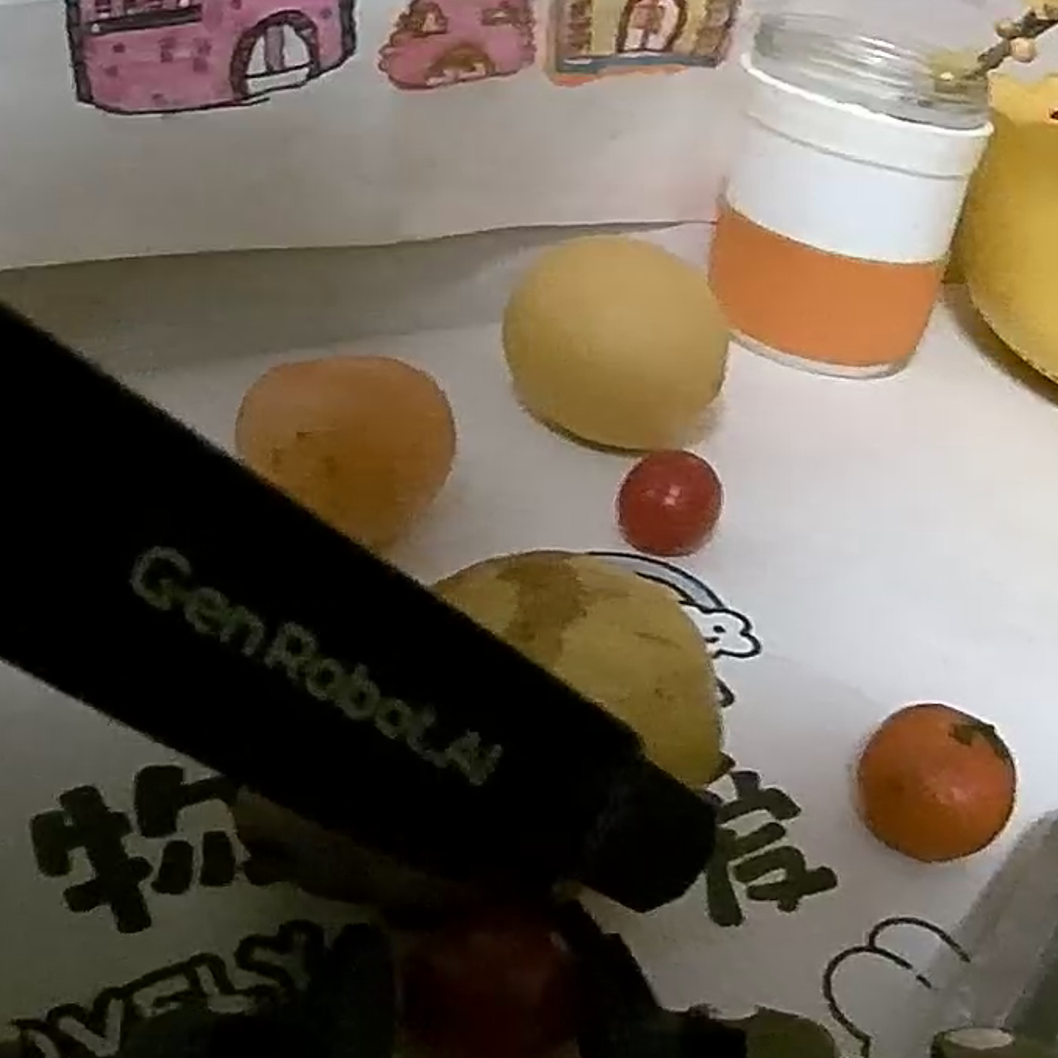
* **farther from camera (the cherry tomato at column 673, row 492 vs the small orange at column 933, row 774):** the cherry tomato
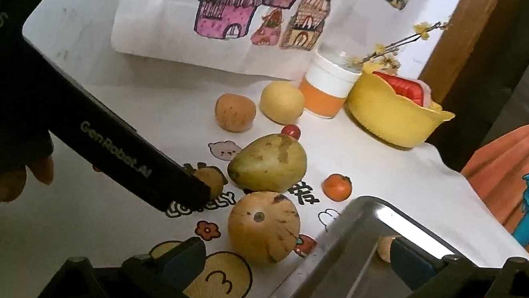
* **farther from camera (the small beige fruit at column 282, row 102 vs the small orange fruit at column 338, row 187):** the small beige fruit
